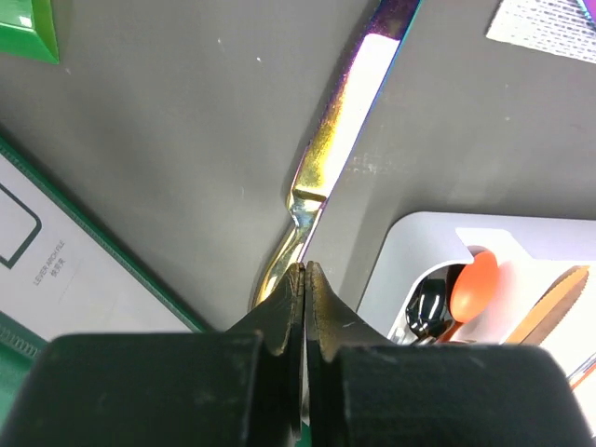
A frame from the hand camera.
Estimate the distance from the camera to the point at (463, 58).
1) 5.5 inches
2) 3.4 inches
1) 5.5 inches
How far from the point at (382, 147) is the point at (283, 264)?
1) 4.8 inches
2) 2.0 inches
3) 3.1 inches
3) 3.1 inches
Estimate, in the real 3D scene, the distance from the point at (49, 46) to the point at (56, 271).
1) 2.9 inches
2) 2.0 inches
1) 2.9 inches
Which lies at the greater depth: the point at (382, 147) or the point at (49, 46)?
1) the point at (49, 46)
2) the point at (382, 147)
2) the point at (382, 147)
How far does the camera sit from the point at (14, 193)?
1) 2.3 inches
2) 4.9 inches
2) 4.9 inches
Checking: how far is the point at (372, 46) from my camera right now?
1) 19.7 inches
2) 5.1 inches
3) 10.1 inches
2) 5.1 inches
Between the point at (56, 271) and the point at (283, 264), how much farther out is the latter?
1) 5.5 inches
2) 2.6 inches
2) 2.6 inches
